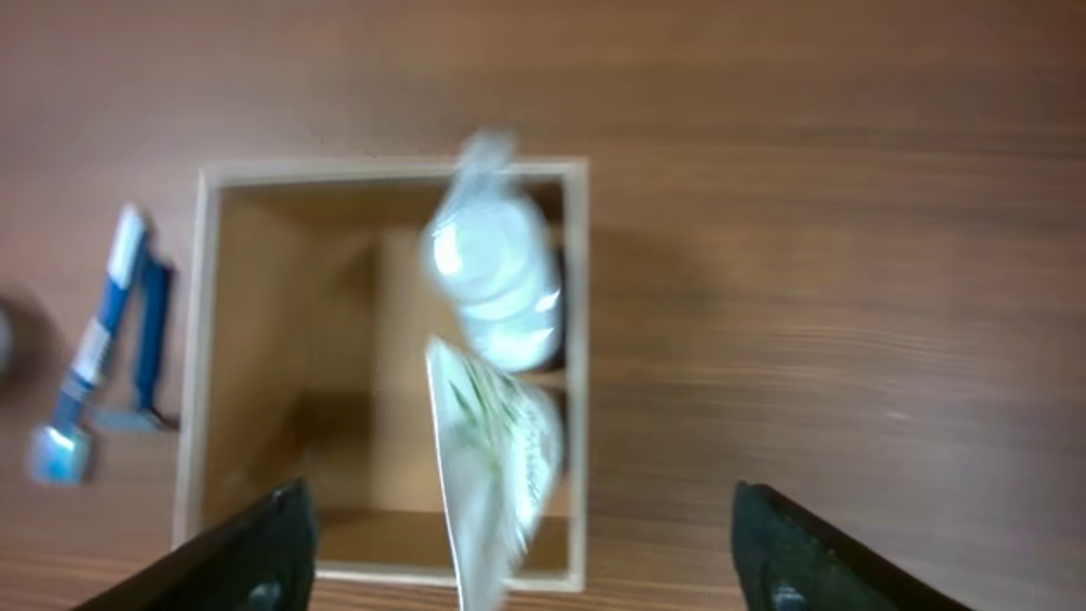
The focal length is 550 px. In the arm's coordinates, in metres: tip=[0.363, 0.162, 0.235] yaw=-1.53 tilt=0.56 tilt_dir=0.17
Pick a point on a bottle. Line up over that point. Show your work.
Bottle: pixel (487, 257)
Where the gripper would land: (565, 426)
Error right in the picture ≈ -0.024 m
Error up in the picture ≈ 0.063 m
Picture right, in the arm's axes = (cos(yaw), sin(yaw)) = (cos(-1.53), sin(-1.53)) = (0.041, -0.999)
Picture up, in the arm's axes = (-sin(yaw), cos(yaw)) = (0.999, 0.041)
Move = error right · picture right + error up · picture up = -0.024 · (0.041, -0.999) + 0.063 · (0.999, 0.041) = (0.062, 0.027) m
New position = tip + move = (0.363, 0.162) + (0.062, 0.027) = (0.425, 0.189) m
Distance to move = √(0.062² + 0.027²) = 0.068 m
Lined up before moving (within 0.02 m)? 0.068 ≥ 0.02, so no
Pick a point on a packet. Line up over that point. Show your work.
Packet: pixel (496, 414)
Where the gripper would land: (565, 426)
Error right in the picture ≈ -0.020 m
Error up in the picture ≈ 0.010 m
Picture right, in the arm's axes = (cos(yaw), sin(yaw)) = (cos(-1.53), sin(-1.53)) = (0.041, -0.999)
Picture up, in the arm's axes = (-sin(yaw), cos(yaw)) = (0.999, 0.041)
Move = error right · picture right + error up · picture up = -0.020 · (0.041, -0.999) + 0.010 · (0.999, 0.041) = (0.009, 0.020) m
New position = tip + move = (0.363, 0.162) + (0.009, 0.020) = (0.372, 0.182) m
Distance to move = √(0.009² + 0.020²) = 0.022 m
Lined up before moving (within 0.02 m)? 0.022 ≥ 0.02, so no
